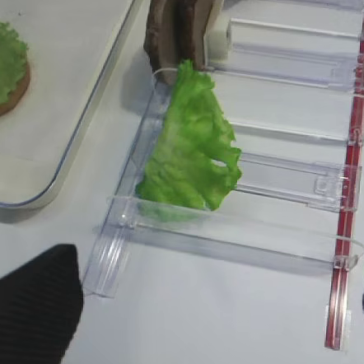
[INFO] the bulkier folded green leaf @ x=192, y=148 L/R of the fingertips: left
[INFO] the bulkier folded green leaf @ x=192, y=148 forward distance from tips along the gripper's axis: 158 mm
